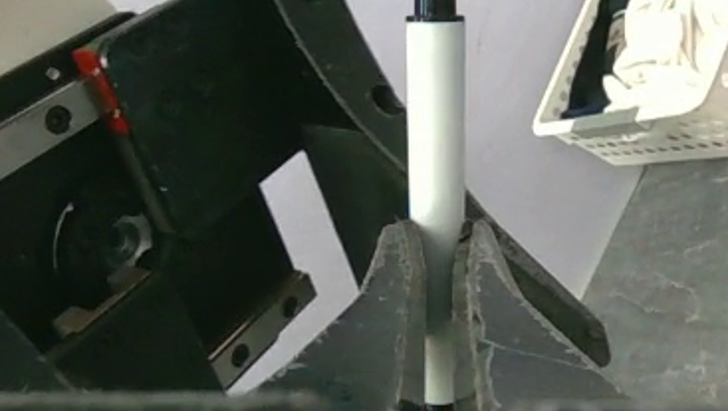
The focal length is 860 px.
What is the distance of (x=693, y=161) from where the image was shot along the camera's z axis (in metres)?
0.61

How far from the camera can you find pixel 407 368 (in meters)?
0.09

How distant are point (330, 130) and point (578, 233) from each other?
53.3 centimetres

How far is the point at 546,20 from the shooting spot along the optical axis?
2.319ft

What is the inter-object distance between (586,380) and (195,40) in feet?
0.47

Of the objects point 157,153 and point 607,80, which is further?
point 607,80

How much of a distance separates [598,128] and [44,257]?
465 mm

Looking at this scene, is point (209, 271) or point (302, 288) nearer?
point (209, 271)

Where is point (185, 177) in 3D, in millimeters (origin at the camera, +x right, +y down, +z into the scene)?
(-39, -7, 199)

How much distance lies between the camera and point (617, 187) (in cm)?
67.6

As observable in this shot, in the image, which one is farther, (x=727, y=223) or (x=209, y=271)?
(x=727, y=223)

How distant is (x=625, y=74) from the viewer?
0.58m

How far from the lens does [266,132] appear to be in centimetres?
21.4

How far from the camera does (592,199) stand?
700 millimetres

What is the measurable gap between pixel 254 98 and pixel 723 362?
39.1cm

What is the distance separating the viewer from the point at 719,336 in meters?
0.51

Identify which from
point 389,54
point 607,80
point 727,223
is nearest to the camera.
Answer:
point 727,223

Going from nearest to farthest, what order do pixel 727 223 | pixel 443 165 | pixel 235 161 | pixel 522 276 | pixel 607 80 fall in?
pixel 443 165
pixel 522 276
pixel 235 161
pixel 727 223
pixel 607 80

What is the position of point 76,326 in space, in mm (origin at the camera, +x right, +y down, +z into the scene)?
(-58, 25, 186)

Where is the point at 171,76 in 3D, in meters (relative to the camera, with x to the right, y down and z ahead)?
(-0.042, -0.029, 0.194)

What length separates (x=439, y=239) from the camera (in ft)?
0.43
